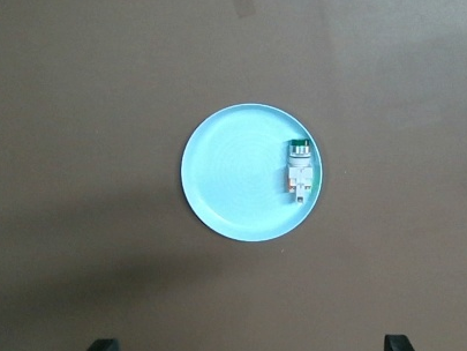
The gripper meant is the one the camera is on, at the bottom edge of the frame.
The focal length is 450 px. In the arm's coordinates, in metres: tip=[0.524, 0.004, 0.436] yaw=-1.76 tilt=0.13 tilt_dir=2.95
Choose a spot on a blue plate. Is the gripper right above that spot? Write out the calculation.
Blue plate: at (234, 161)
Spot straight below the gripper: (274, 151)
Gap right in the picture ≈ -0.054 m
Gap up in the picture ≈ -0.011 m
Picture right, in the arm's axes = (cos(yaw), sin(yaw)) = (cos(-1.76), sin(-1.76)) = (-0.188, -0.982)
Picture up, in the arm's axes = (-sin(yaw), cos(yaw)) = (0.982, -0.188)
Move = gap right * picture right + gap up * picture up = -0.054 * (-0.188, -0.982) + (-0.011) * (0.982, -0.188) = (-0.001, 0.055) m
Goal = tip + move = (0.524, 0.004) + (-0.001, 0.055) = (0.523, 0.059) m
Distance to move = sqrt((-0.001)^2 + 0.055^2) = 0.055 m
Lined up (within 0.02 m)? 0.055 >= 0.02, so no
